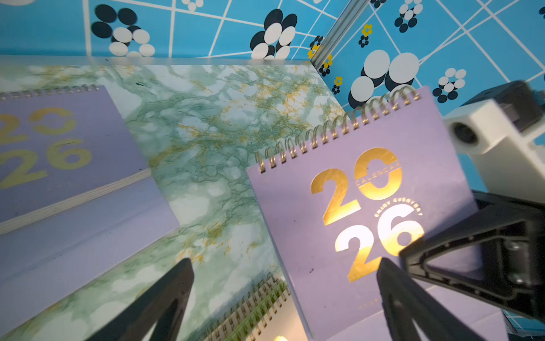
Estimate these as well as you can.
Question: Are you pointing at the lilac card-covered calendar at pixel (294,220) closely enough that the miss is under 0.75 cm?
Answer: no

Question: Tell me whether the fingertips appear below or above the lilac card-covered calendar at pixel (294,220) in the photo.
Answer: below

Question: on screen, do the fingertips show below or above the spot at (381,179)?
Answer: below

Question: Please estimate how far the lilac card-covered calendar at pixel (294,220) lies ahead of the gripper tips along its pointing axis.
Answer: 46 mm

